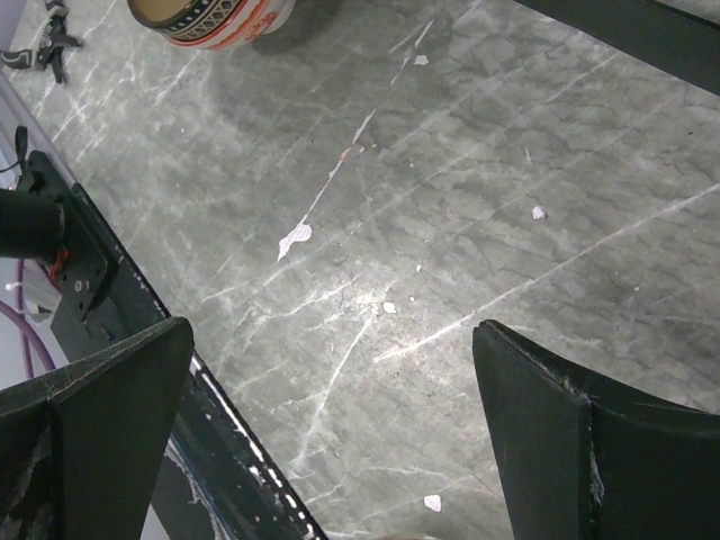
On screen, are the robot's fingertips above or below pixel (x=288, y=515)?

Above

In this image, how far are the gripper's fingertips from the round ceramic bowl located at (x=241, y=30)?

Roughly 0.224 m

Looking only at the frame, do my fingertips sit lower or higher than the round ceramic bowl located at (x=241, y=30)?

Lower

